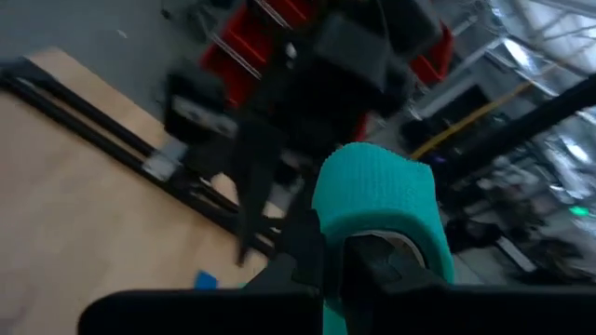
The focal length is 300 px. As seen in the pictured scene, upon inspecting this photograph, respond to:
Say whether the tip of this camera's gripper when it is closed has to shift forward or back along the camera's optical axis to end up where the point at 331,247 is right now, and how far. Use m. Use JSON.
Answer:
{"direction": "back", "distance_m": 0.021}

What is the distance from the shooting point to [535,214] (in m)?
4.377

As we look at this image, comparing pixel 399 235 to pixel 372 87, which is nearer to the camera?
pixel 399 235

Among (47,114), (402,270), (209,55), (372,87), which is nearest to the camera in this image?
(402,270)

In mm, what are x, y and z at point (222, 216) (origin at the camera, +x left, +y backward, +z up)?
(186, -719, -111)

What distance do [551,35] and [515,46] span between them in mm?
414

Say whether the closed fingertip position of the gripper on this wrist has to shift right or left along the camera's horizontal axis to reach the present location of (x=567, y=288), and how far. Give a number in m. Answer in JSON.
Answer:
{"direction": "right", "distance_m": 0.022}

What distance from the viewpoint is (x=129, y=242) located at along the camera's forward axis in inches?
21.81

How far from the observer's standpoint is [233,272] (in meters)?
0.683

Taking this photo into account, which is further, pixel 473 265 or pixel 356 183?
pixel 473 265

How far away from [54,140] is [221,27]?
147.6 centimetres

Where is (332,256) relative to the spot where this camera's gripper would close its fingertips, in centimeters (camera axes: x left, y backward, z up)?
(0.0, 2.0, -0.7)

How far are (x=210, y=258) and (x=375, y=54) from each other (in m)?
0.603

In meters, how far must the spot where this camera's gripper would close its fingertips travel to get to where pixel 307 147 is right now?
0.101

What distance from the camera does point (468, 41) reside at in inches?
131.98

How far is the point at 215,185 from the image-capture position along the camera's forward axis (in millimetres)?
774

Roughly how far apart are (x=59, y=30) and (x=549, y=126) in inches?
88.20

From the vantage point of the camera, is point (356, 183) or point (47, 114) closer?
point (356, 183)

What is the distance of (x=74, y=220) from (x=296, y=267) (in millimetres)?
591

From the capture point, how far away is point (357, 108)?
179mm

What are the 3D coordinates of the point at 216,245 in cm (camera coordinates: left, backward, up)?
(19.1, -69.0, -17.3)

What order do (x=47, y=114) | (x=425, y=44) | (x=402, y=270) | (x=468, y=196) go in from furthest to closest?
(x=468, y=196) → (x=47, y=114) → (x=425, y=44) → (x=402, y=270)

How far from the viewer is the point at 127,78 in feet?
6.001

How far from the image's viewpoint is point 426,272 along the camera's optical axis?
62 millimetres

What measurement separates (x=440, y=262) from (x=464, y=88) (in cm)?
507.6

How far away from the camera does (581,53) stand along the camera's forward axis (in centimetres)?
337.9

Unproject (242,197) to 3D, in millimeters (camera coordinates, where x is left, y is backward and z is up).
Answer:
(36, -191, -18)
